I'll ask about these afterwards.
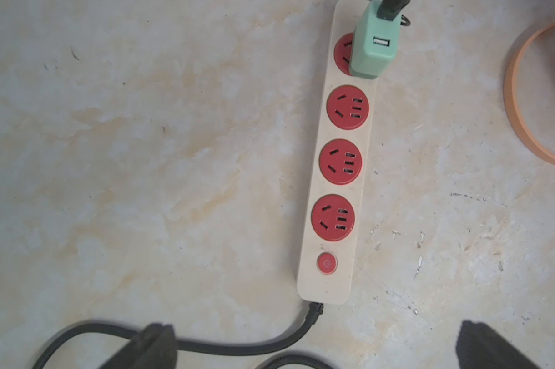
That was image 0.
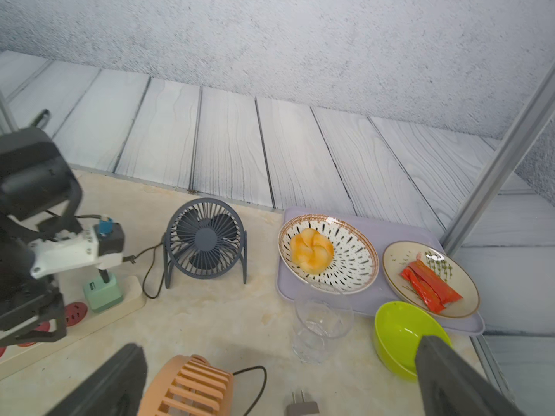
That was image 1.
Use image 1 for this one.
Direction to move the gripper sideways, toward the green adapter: left.
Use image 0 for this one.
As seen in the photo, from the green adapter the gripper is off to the left.
